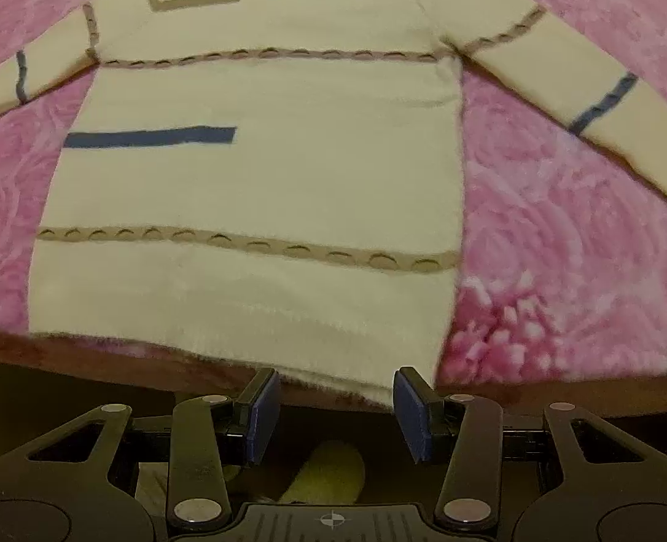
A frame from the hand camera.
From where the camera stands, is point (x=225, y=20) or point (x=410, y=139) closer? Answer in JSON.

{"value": "point (x=410, y=139)"}

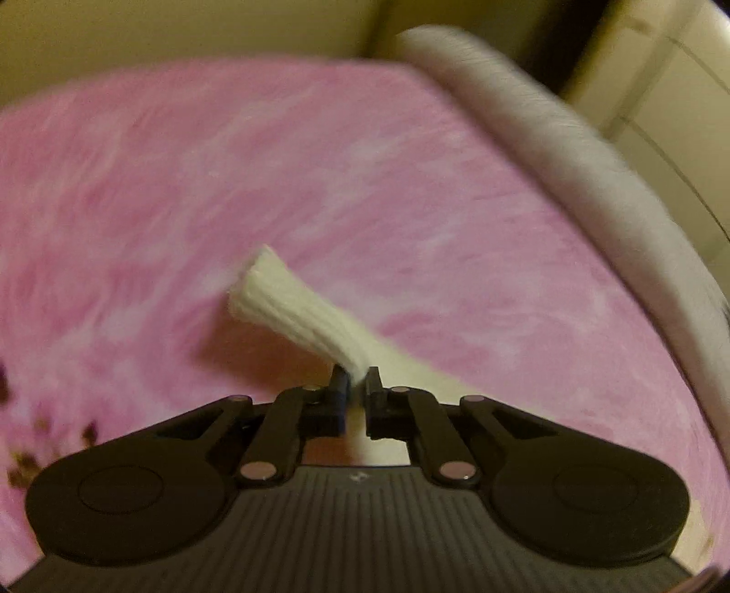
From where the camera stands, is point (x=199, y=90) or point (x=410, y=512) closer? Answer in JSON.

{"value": "point (x=410, y=512)"}

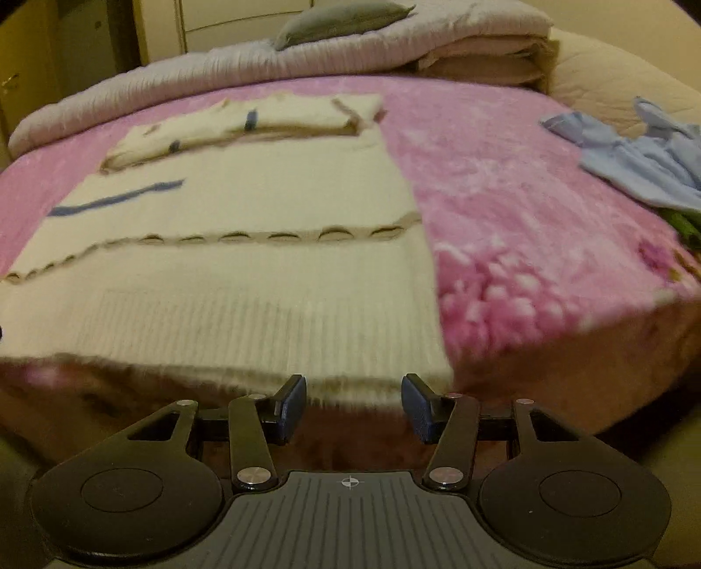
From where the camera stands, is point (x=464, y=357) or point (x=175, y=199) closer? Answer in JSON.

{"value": "point (x=464, y=357)"}

